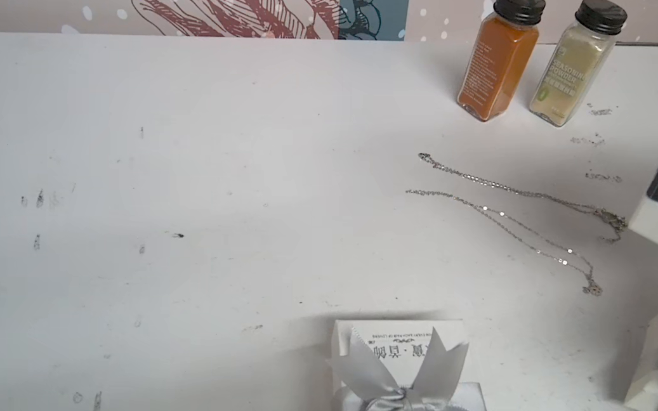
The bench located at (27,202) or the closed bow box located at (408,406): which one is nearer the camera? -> the closed bow box
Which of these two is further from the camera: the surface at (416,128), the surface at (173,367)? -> the surface at (416,128)
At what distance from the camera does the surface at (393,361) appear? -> approx. 21.5 centimetres
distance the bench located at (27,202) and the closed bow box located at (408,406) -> approx. 28.4 centimetres
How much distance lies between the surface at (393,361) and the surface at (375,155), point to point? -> approx. 20.4 centimetres
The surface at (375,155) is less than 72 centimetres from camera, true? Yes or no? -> yes
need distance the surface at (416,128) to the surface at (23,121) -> approx. 32.7 centimetres
